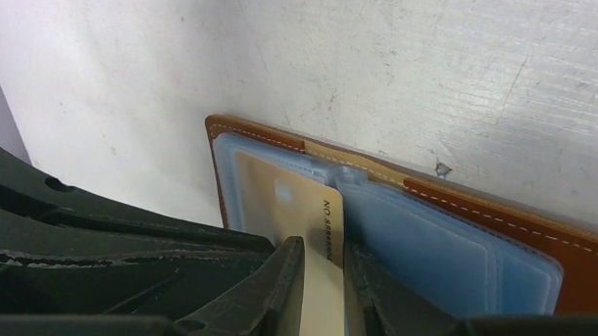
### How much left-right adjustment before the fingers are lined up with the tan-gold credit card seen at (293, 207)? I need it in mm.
For the tan-gold credit card seen at (293, 207): 11 millimeters to the left.

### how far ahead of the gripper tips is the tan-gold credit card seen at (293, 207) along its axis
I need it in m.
It's 0.015 meters.

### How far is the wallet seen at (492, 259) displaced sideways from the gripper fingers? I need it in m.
Should be 0.043 meters to the right.

